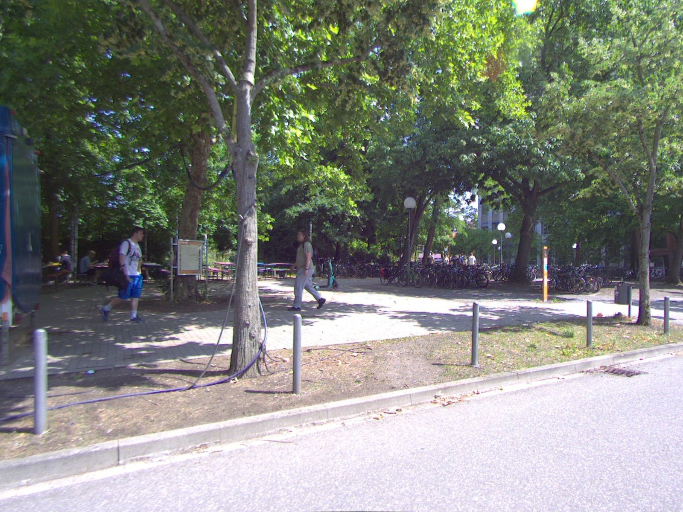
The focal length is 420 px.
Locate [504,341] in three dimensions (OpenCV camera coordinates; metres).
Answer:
(2.77, 1.39, 6.99)

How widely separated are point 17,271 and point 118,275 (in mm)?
2436

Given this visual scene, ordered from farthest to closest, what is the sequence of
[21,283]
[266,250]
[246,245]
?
[266,250] → [21,283] → [246,245]

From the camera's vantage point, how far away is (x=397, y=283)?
19032 mm

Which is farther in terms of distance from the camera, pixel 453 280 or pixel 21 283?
pixel 453 280

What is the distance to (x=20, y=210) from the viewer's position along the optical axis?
237 inches

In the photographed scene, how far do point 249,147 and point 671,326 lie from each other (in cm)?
969

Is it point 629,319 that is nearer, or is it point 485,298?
point 629,319

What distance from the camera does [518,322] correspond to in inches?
339

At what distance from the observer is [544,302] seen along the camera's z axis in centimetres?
1262

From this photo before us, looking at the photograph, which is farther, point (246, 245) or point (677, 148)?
point (677, 148)

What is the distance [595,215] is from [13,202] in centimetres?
4906

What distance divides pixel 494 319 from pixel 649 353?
2997 mm

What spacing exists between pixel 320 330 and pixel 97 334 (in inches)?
145

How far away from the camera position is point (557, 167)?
1395 cm

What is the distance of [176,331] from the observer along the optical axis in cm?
737

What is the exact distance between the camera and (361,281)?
68.4 feet

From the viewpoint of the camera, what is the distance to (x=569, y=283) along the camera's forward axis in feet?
57.5

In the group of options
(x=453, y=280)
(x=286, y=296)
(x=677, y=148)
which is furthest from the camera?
(x=453, y=280)

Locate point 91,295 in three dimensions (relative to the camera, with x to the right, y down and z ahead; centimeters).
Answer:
(-756, 116, 1312)

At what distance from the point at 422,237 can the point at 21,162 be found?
135 feet

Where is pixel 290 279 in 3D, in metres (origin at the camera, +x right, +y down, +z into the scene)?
(-2.52, 1.12, 20.89)

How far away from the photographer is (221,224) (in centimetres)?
2788
